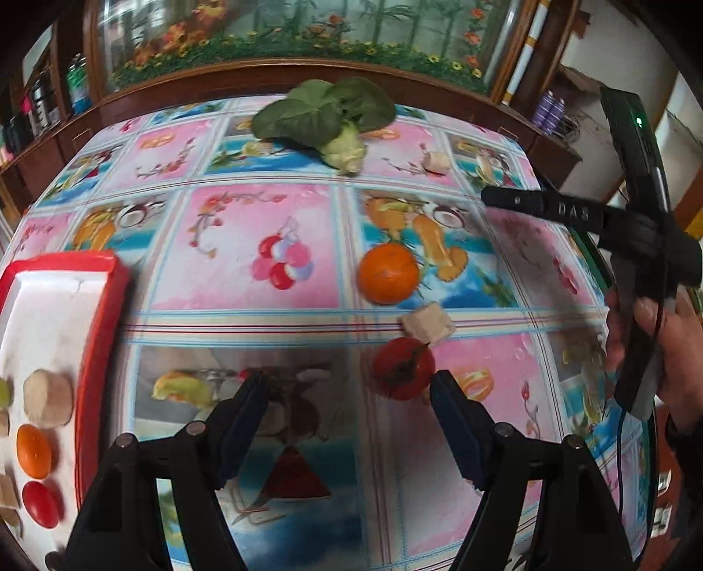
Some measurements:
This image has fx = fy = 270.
Compute the depth of the orange at (388, 272) in camera coordinates.
14.3 centimetres

Need the camera-distance difference: the small tan cube at (435, 162) minus the spot at (181, 343).
13.3 centimetres

Tell me if the red tomato at (404, 368) is beyond 8 centimetres from the camera. (Y/N)
Y

What's the depth to the bok choy at (325, 119)?
19.6 centimetres

How far into the scene is the spot at (289, 341), counting from the camera?
14.3 centimetres

Depth reading at the spot at (391, 498)?
10.7 centimetres

